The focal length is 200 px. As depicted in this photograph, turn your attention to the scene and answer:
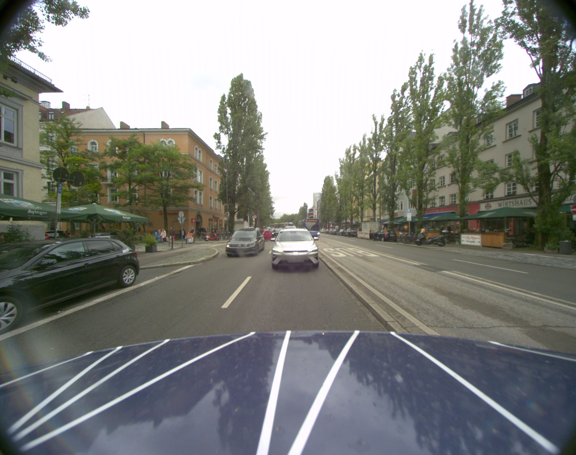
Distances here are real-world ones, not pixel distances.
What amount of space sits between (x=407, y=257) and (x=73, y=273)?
13.4 m

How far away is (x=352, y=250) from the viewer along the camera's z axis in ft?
44.7

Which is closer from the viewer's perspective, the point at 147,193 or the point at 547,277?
the point at 547,277

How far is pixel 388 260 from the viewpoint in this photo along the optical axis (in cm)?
934

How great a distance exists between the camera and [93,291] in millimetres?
4658

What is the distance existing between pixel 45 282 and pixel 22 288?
0.33 meters

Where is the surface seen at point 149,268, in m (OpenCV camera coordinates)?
(-5.91, 1.66, 8.59)

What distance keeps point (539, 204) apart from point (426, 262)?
10960 mm

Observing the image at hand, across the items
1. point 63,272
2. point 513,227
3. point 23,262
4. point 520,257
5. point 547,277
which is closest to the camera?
point 63,272

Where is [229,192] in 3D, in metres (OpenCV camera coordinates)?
(-9.48, -5.90, 31.93)

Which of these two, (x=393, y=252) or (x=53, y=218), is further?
(x=393, y=252)

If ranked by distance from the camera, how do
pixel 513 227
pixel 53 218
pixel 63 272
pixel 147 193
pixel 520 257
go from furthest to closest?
pixel 147 193 > pixel 513 227 > pixel 520 257 > pixel 53 218 > pixel 63 272

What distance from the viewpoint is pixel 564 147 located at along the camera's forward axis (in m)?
10.2

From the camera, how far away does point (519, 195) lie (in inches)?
776

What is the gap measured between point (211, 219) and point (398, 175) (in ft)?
112

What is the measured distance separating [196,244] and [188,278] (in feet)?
50.4

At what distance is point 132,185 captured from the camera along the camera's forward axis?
31.5 meters

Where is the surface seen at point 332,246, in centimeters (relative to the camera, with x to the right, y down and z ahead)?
(362, 134, 1672)

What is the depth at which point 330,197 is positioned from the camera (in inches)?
3066

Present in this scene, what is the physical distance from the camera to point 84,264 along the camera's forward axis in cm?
458

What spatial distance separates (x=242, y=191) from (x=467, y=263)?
30.6 meters

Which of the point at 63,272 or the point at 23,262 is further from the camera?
the point at 23,262

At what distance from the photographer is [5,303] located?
3186mm
